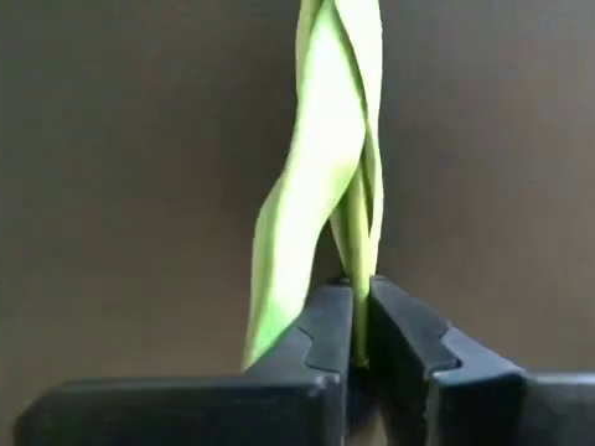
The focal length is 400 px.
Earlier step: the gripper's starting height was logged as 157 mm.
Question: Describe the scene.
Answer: A black gripper at the bottom of the view closes on a thin, pale green, stem-like piece. Long green leaf-like strips overlap and curve up from it to the top edge. The background is a plain, blurry dark brown surface.

Question: Depth to the spot at (294, 248), please. (Unit: millimetres) Just the number.
Answer: 87

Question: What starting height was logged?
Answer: 157 mm

Question: Tell me how far into the scene the spot at (169, 347) sits, measured from the camera. (Unit: millimetres) Just the number.
Answer: 143

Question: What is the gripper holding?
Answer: A thin green stem-like strip

Question: distance from camera to the spot at (374, 82) (millimetres)? Just the number.
Answer: 89

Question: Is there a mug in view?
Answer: No, there isn't.

Question: Camera distance of the spot at (503, 126) (millimetres)? Just the number.
Answer: 104

